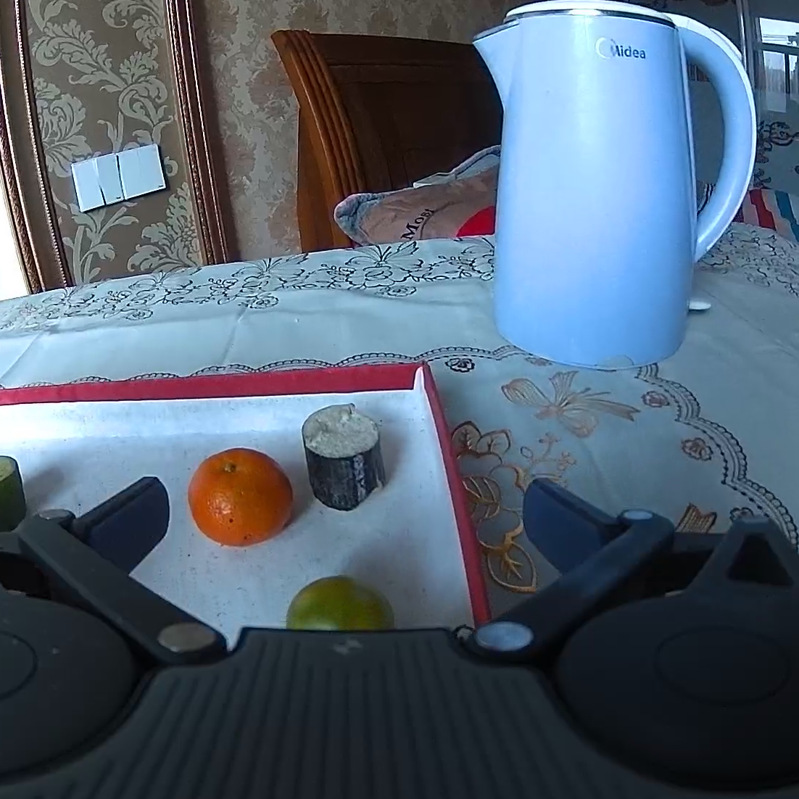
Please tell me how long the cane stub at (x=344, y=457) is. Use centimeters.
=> 4.8 cm.
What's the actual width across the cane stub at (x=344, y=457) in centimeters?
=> 3.2 cm.
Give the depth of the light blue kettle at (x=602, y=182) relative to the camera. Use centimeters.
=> 28.8 cm.
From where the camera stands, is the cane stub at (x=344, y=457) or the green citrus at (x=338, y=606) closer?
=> The green citrus.
